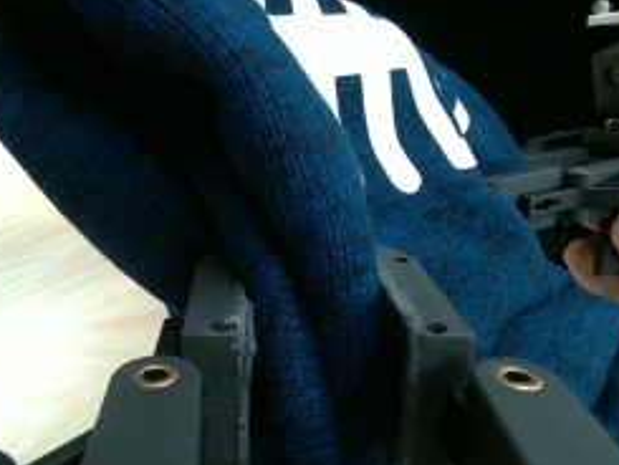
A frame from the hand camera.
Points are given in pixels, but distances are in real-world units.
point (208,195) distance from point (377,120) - 9 cm.
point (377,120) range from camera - 17 cm.
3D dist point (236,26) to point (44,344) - 22 cm.
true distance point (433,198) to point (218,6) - 11 cm.
